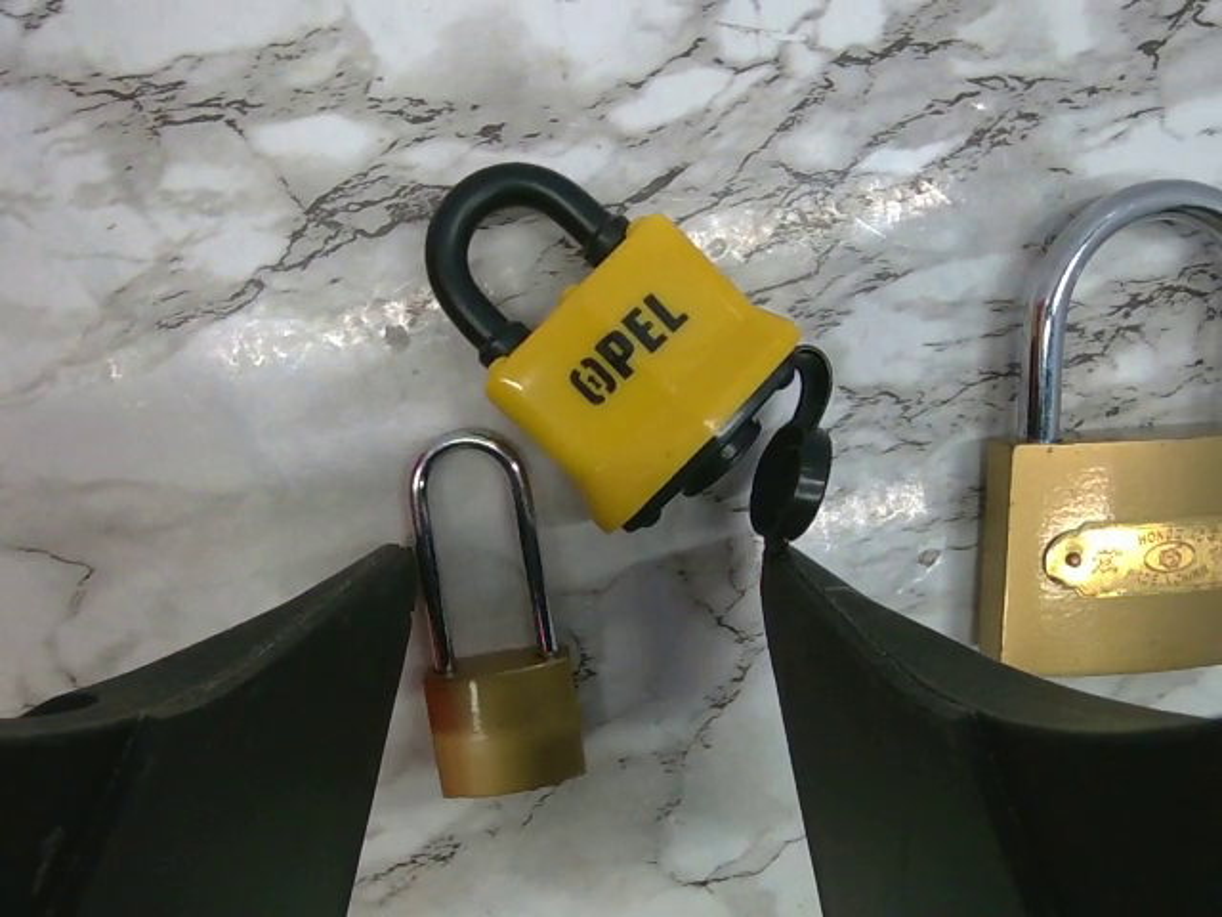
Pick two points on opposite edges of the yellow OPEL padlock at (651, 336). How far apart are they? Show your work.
Real size ≈ 4.2 cm
Edges: (534, 438), (722, 276)
Apparent size = √((722 − 534)² + (438 − 276)²) = 248 px
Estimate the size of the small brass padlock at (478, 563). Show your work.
Real size ≈ 7.2 cm
Edges: (457, 434), (517, 791)
Apparent size = √((517 − 457)² + (791 − 434)²) = 362 px
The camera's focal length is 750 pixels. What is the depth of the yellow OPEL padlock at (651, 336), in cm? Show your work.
Distance = focal length × real size / apparent size = 750 × 4.2 / 248 = 12.7 cm
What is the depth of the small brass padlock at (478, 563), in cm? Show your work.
Distance = focal length × real size / apparent size = 750 × 7.2 / 362 = 14.9 cm
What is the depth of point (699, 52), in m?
0.142
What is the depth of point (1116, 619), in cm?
15.4
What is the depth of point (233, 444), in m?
0.146
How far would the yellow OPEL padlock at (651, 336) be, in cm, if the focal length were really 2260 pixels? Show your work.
Distance = focal length × real size / apparent size = 2260 × 4.2 / 248 = 38.3 cm
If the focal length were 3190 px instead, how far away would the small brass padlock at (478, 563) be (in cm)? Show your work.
Distance = focal length × real size / apparent size = 3190 × 7.2 / 362 = 63.4 cm
